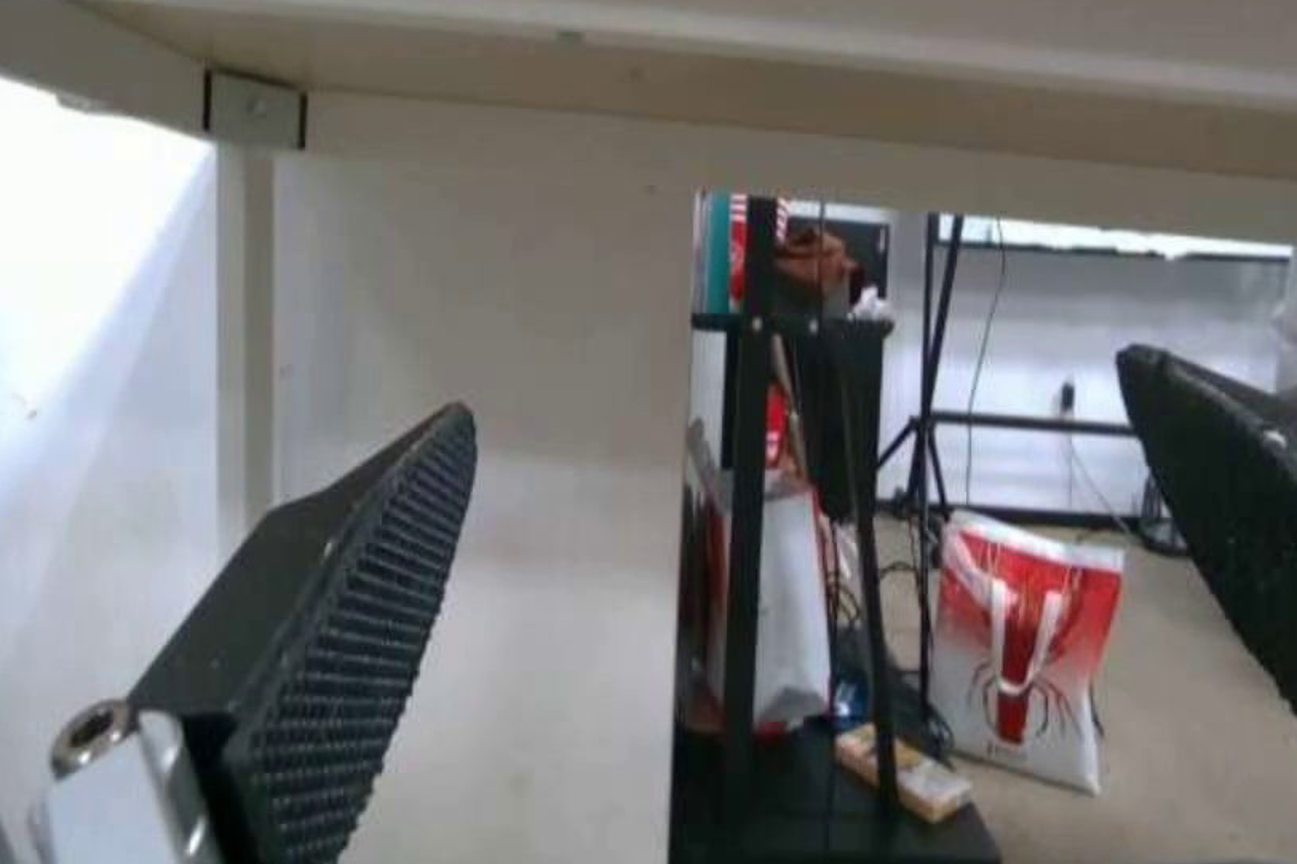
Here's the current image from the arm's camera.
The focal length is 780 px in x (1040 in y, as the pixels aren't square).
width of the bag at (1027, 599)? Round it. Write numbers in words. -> Twenty-seven centimetres
